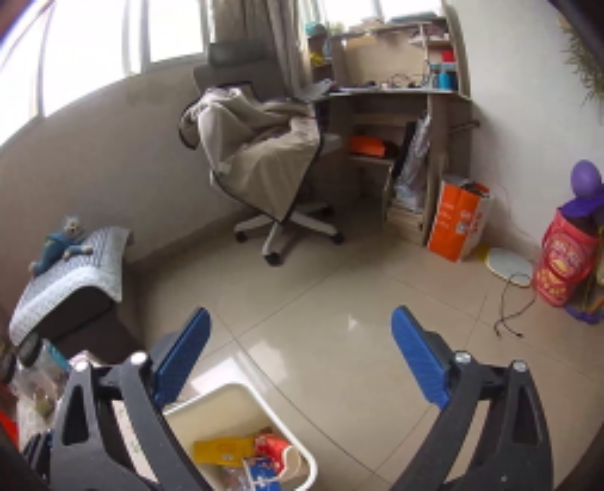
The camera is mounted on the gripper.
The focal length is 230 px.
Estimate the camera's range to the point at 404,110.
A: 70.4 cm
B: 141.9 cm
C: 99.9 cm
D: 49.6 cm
C

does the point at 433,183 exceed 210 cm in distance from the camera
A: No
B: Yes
A

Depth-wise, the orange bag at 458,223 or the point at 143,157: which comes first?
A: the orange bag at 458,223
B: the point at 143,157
A

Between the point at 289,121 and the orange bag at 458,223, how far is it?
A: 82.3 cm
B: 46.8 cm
A

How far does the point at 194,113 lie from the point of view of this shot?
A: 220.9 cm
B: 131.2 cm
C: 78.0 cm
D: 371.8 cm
C

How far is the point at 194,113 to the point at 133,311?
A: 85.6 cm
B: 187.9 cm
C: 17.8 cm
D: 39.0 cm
A

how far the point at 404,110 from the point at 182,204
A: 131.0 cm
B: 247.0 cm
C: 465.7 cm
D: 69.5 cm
A

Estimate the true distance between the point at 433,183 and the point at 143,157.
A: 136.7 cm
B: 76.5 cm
A

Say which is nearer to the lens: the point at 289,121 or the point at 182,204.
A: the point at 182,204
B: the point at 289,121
B

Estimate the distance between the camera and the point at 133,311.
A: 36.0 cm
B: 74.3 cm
B

